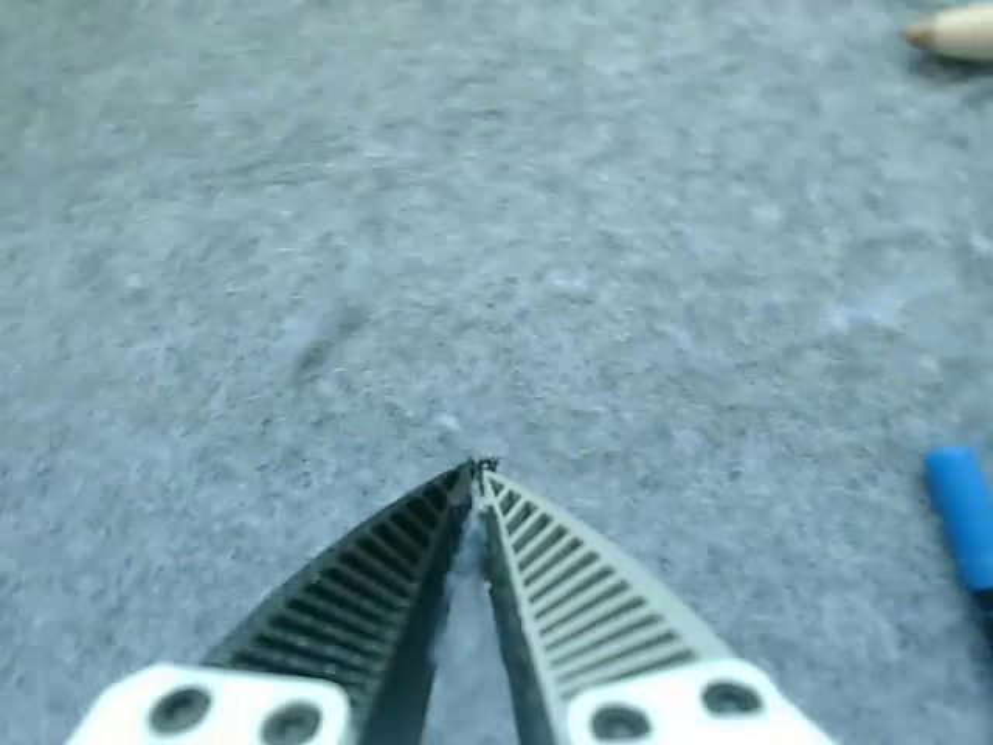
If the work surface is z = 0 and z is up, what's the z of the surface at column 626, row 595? Its height is 68 mm.
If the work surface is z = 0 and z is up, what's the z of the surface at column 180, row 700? It's 102 mm up.
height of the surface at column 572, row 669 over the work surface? Its height is 81 mm.
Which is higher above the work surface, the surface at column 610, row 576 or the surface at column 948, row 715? It's the surface at column 610, row 576.
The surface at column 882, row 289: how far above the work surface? It's 0 mm up.
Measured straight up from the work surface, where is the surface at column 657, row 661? Its height is 78 mm.
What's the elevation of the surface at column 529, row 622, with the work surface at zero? Its height is 75 mm.
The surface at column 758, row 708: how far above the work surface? Its height is 84 mm.
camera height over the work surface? The camera is at 167 mm.
